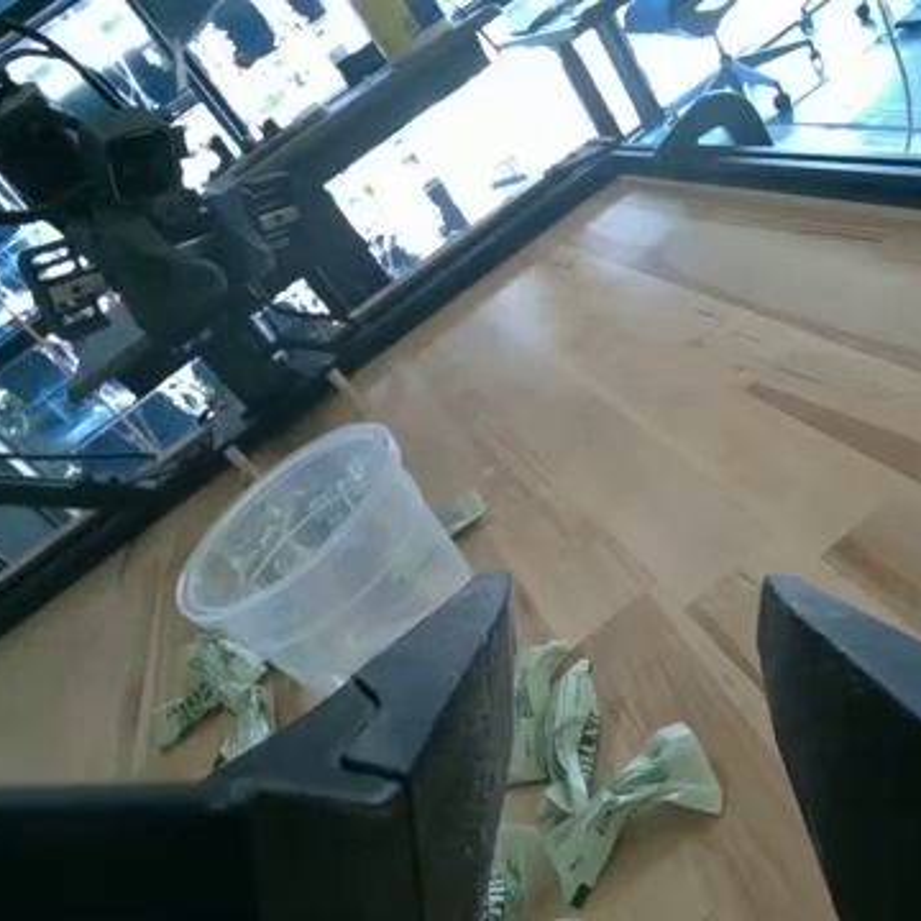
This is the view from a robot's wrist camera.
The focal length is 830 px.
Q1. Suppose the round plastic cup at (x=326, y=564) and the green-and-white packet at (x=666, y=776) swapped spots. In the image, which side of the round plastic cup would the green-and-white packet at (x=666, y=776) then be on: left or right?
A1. left

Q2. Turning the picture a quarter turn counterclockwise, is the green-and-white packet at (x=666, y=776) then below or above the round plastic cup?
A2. above

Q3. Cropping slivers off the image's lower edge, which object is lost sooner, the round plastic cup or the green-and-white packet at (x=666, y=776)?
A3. the green-and-white packet

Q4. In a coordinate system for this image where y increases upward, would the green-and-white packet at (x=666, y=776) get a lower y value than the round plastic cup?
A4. yes

